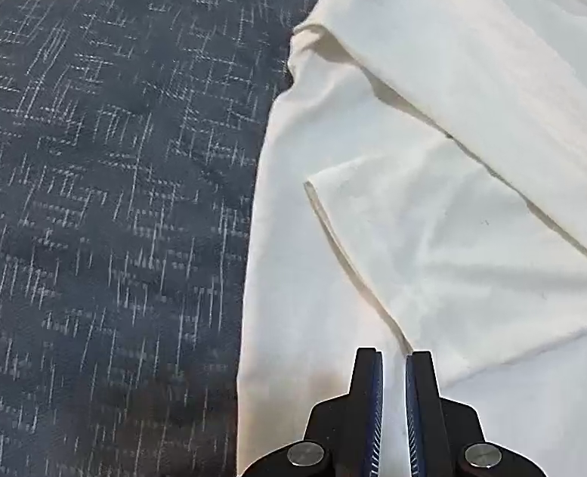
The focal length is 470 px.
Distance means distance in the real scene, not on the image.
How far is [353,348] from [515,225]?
10.7 cm

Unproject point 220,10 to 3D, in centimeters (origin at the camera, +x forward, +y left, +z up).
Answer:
(20.9, 4.0, 11.0)

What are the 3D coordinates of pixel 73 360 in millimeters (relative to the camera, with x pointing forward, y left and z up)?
(138, 73, -39)

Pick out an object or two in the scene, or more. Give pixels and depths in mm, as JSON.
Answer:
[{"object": "dark blue bedspread", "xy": [12, 100], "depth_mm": 159}, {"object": "white T-shirt", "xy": [511, 192], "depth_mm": 216}]

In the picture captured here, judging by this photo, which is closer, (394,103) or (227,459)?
(227,459)

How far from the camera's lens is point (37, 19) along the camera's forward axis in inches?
6.92

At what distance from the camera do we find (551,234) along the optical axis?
216 mm

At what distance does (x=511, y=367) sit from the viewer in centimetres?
18.4

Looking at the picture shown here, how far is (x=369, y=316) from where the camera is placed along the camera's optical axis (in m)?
0.17

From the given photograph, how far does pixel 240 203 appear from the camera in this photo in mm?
176

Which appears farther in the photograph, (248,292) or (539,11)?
(539,11)

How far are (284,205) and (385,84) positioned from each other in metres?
0.09

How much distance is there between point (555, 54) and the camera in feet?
0.97

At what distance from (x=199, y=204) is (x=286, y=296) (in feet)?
0.15

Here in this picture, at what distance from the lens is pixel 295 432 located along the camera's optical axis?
0.491ft

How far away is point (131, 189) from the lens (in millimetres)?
164

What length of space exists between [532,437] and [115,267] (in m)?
0.18

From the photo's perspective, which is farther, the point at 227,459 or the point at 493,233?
the point at 493,233
